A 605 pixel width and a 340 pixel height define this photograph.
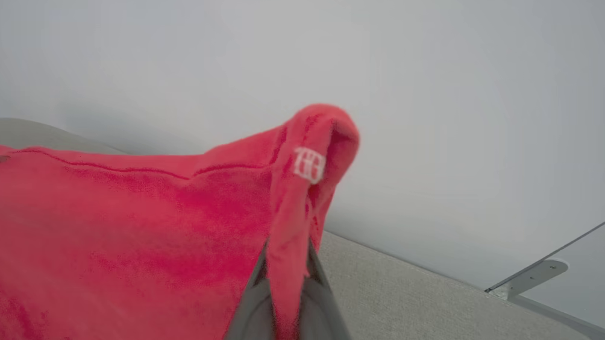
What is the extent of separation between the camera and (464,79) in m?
0.330

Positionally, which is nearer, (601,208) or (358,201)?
(601,208)

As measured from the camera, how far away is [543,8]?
0.866ft

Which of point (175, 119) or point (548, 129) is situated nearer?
point (548, 129)

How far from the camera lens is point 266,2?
333mm

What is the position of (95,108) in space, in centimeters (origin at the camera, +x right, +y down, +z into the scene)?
(-41.6, -12.4, 57.6)

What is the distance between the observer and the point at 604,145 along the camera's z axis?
33.1 centimetres

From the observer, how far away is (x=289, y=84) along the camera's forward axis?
15.99 inches

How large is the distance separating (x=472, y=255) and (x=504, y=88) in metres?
0.334

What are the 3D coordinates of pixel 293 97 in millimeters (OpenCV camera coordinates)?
(-13, -99, 422)

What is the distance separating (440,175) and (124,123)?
592 millimetres

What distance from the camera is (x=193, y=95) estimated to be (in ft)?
1.578

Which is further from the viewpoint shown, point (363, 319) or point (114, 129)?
point (114, 129)

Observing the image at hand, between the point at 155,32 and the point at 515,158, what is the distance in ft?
1.633

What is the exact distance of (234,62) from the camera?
40.8cm

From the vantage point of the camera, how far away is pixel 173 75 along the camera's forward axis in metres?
0.462

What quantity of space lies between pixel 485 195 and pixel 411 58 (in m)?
0.236
